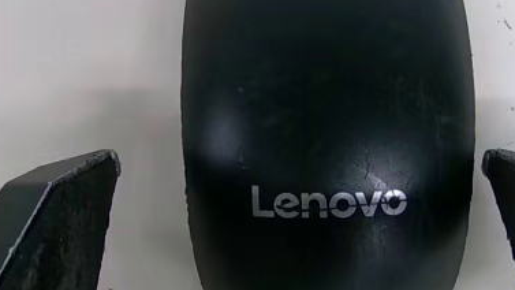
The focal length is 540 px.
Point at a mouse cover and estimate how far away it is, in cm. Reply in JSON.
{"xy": [327, 77], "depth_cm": 9.3}
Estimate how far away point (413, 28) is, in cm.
9.8
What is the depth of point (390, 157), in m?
0.089
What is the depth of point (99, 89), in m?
0.121
